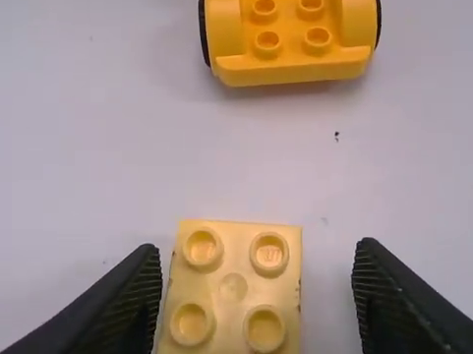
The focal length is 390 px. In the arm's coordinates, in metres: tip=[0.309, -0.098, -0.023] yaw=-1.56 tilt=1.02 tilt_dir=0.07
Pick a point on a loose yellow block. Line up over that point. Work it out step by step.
Loose yellow block: pixel (233, 286)
Where the gripper would land: (258, 261)
Error right in the image: about -0.006 m
Error up in the image: about -0.006 m
Image right, in the arm's axes = (cos(yaw), sin(yaw)) = (cos(-1.56), sin(-1.56)) = (0.011, -1.000)
Image up, in the arm's axes = (-sin(yaw), cos(yaw)) = (1.000, 0.011)
Move = error right * image right + error up * image up = -0.006 * (0.011, -1.000) + (-0.006) * (1.000, 0.011) = (-0.006, 0.006) m
Target = tip + move = (0.309, -0.098) + (-0.006, 0.006) = (0.303, -0.092) m
Length of the move = sqrt((-0.006)^2 + 0.006^2) = 0.008 m
Lined up before the move (within 0.02 m)? 0.008 < 0.02, so yes
